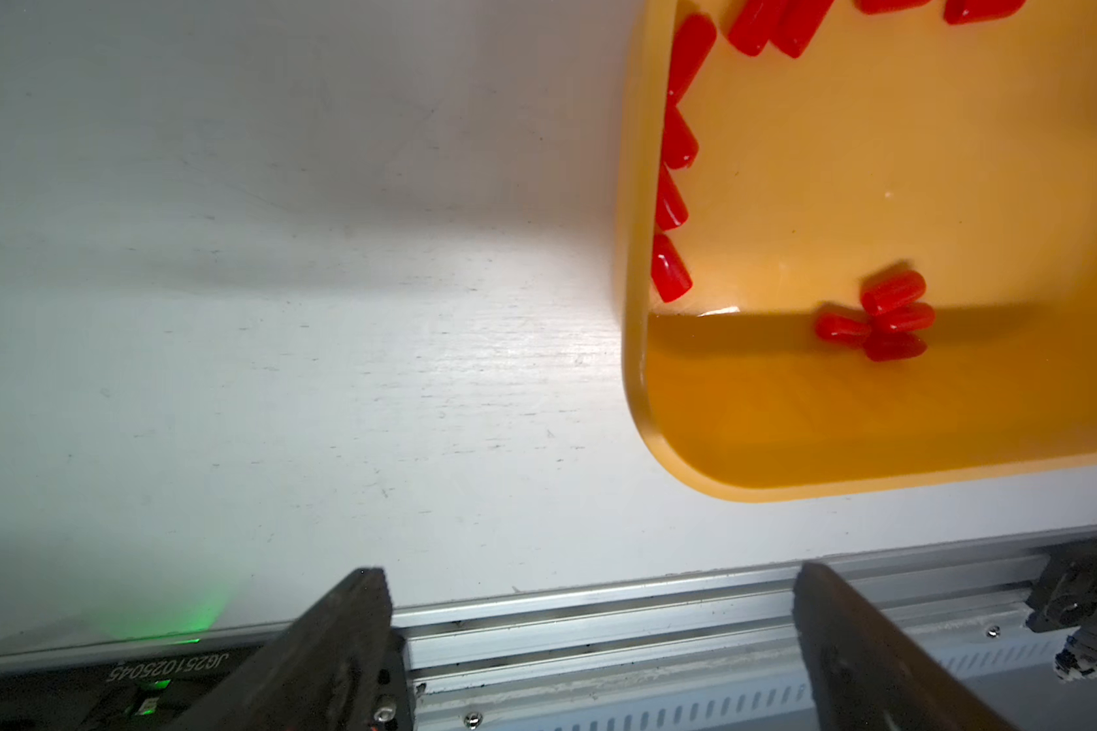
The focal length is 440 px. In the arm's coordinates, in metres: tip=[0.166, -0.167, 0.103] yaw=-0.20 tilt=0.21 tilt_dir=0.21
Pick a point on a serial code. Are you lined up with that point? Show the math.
Serial code: pixel (167, 668)
Spot straight below the gripper: (552, 378)
Error right in the picture ≈ -0.174 m
Error up in the picture ≈ -0.115 m
Picture right, in the arm's axes = (cos(yaw), sin(yaw)) = (cos(-0.20), sin(-0.20)) = (0.980, -0.199)
Picture up, in the arm's axes = (-sin(yaw), cos(yaw)) = (0.199, 0.980)
Move = error right × picture right + error up × picture up = -0.174 × (0.980, -0.199) + (-0.115) × (0.199, 0.980) = (-0.193, -0.078) m
New position = tip + move = (0.166, -0.167) + (-0.193, -0.078) = (-0.027, -0.245) m
Distance to move = √((-0.193)² + (-0.078)²) = 0.208 m
Lined up (within 0.02 m)? 0.208 ≥ 0.02, so no
